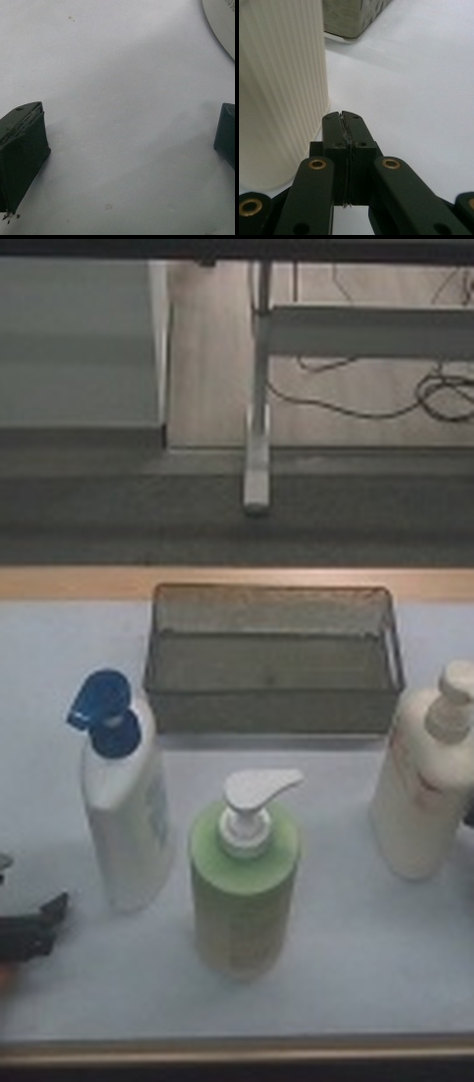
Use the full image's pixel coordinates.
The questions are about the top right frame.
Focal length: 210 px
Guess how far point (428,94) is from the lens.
186 millimeters.

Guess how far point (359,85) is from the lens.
189 millimeters.

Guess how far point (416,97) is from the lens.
184 millimeters.

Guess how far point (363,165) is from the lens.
79 millimeters.

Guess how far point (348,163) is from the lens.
81 millimeters.

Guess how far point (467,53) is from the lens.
217 millimeters.

